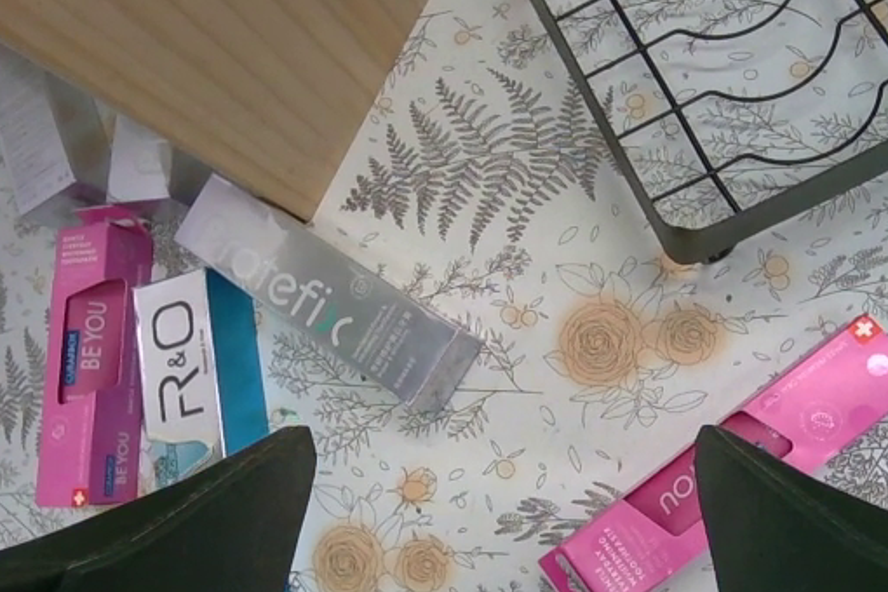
the grey box at 335,305 size along longest axis ... 17.1 centimetres
the pink box at 834,394 depth value ... 27.2 centimetres
the grey box at 335,305 measured width ... 4.2 centimetres
depth reading for the grey box at 335,305 ... 33.1 centimetres
